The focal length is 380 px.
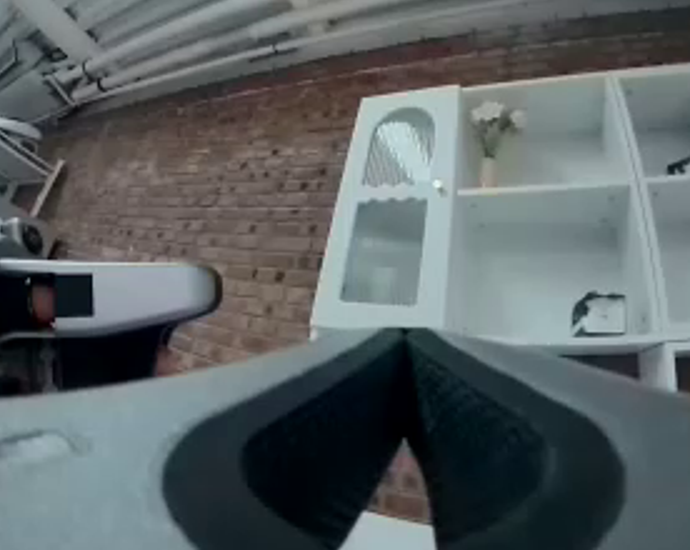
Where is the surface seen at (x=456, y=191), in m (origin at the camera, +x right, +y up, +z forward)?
(0.268, 0.194, 0.875)

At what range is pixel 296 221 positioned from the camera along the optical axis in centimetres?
154.2

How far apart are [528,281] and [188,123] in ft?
6.907

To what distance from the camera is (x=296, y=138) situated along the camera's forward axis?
168.9cm

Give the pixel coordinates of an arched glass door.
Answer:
(388, 188)

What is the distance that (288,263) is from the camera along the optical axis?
1.498 metres

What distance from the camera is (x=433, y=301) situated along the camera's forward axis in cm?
82.2

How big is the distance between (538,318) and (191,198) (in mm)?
1672

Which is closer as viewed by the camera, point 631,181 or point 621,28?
point 631,181

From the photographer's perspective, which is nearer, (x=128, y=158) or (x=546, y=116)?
(x=546, y=116)

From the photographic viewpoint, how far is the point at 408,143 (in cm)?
97.4

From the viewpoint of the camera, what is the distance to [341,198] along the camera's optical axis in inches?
40.17

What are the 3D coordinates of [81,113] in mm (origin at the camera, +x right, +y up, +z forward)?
(-2696, 1369, 3241)

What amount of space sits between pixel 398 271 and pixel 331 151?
87.1 cm

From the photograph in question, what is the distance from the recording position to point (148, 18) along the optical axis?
2.259 m

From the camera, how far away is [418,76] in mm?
1472

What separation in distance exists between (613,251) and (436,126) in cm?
60.1

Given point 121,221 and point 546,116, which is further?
point 121,221
